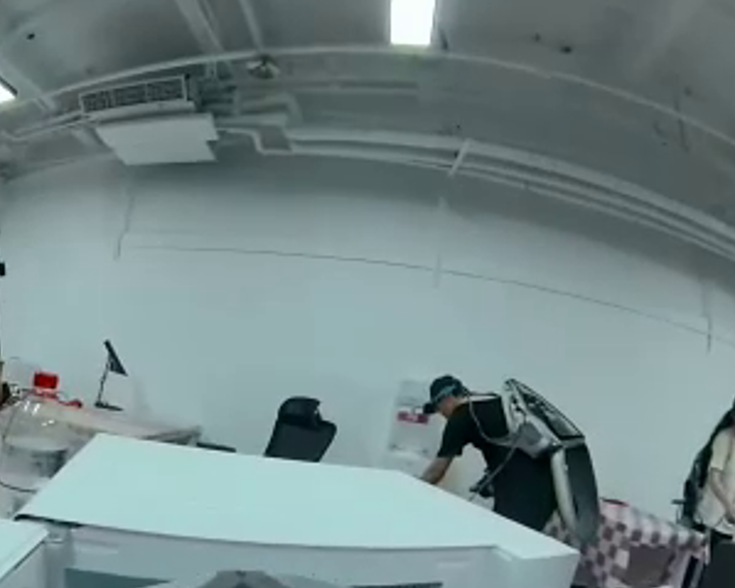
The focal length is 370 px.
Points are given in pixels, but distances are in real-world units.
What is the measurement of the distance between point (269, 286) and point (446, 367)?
1.354m

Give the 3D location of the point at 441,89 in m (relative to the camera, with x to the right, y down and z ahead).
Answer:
(0.554, -1.397, 2.636)

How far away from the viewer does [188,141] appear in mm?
2539

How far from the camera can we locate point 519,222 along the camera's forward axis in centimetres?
296.0

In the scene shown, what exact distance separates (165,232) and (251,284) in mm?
894

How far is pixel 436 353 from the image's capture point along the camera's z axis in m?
2.602

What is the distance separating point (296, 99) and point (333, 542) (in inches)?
114.57

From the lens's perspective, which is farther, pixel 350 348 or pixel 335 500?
pixel 350 348

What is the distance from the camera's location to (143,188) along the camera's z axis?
2880mm

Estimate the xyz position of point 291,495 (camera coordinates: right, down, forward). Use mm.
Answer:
(-59, 176, 290)

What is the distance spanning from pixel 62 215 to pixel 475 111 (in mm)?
3581

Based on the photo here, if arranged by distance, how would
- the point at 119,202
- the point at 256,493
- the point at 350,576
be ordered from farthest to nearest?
the point at 119,202 → the point at 256,493 → the point at 350,576

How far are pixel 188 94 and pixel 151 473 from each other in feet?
8.543

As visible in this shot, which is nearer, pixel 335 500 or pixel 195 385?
pixel 335 500

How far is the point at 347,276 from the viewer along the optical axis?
2.720 m

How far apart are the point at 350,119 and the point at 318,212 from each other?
70.8 cm

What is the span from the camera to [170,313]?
255.3cm

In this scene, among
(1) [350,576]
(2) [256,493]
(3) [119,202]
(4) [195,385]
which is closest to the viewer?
(1) [350,576]

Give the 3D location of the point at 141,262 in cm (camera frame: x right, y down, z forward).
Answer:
(-177.2, -34.1, 266.6)

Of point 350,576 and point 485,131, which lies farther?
point 485,131

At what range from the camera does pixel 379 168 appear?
300.5 centimetres

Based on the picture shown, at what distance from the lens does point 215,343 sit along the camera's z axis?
2.508 m

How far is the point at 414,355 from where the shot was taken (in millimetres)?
2584
